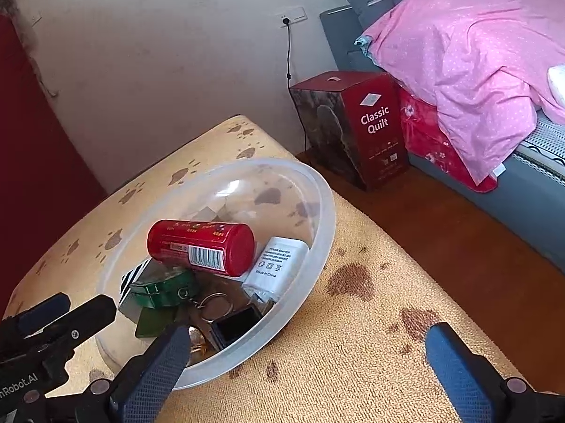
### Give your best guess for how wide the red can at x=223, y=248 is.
31mm.

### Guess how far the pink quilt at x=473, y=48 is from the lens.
661mm.

